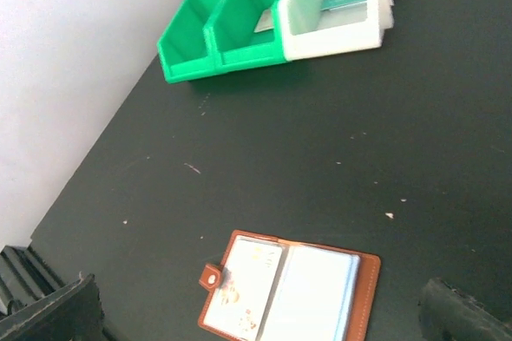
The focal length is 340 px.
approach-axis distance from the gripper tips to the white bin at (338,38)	355mm
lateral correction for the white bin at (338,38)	Right
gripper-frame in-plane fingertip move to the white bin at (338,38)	92mm to the right; 47mm up
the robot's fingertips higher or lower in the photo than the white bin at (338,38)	Lower
